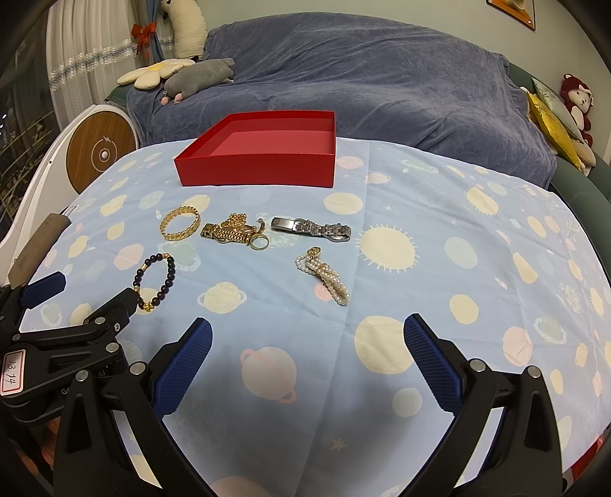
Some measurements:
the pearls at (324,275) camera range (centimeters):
20.3
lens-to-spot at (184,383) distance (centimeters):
7.3
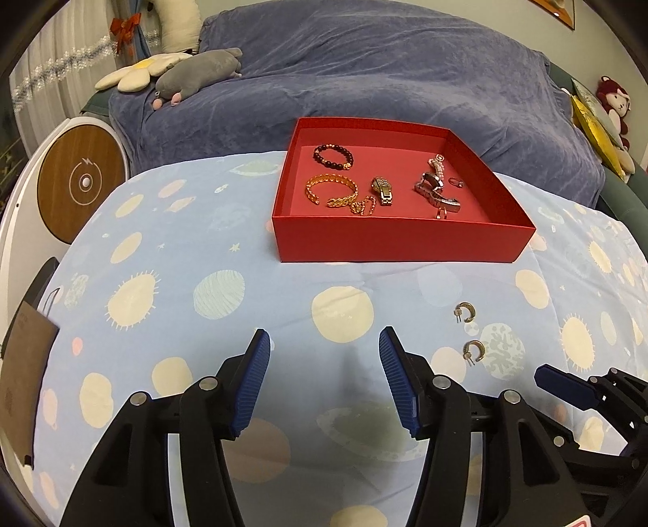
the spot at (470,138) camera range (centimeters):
63.5
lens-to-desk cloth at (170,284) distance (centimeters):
19.8
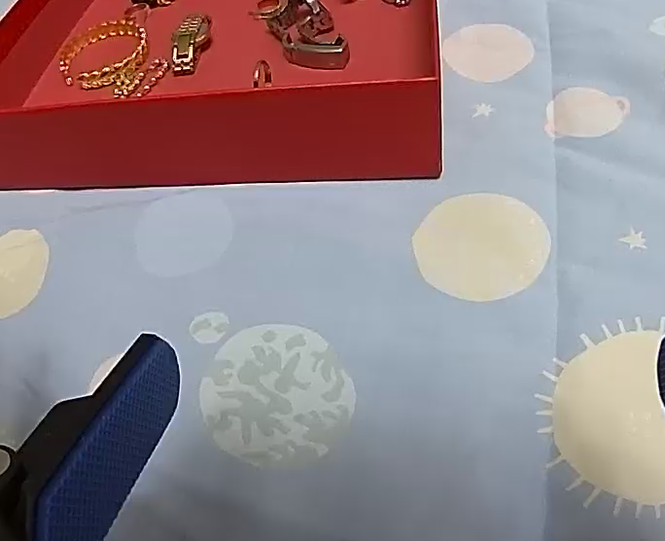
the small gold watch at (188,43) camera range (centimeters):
29.8
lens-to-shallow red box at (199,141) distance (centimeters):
22.8
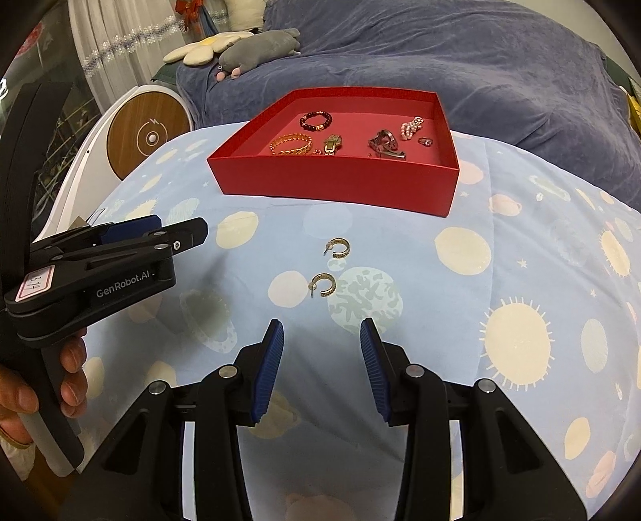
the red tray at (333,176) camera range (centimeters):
20.0
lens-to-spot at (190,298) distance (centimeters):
18.4
